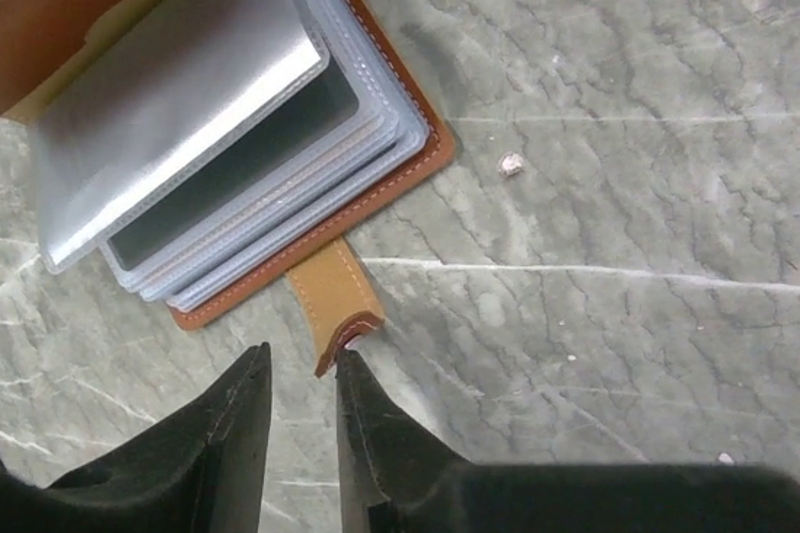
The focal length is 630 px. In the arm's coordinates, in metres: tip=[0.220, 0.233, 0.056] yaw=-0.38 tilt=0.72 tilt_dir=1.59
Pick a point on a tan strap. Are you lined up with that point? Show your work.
Tan strap: at (332, 287)
Going straight down, the gripper lands at: (349, 319)
Offset right in the image: about -0.006 m
Offset up in the image: about 0.009 m
Image right, in the arm's axes = (cos(yaw), sin(yaw)) = (cos(-0.38), sin(-0.38)) = (0.929, -0.371)
Image up, in the arm's axes = (-sin(yaw), cos(yaw)) = (0.371, 0.929)
Move = offset right * image right + offset up * image up = -0.006 * (0.929, -0.371) + 0.009 * (0.371, 0.929) = (-0.002, 0.011) m
New position = tip + move = (0.220, 0.233) + (-0.002, 0.011) = (0.218, 0.244) m
Distance to move = sqrt((-0.002)^2 + 0.011^2) = 0.011 m
Lined up (within 0.02 m)? 0.011 < 0.02, so yes
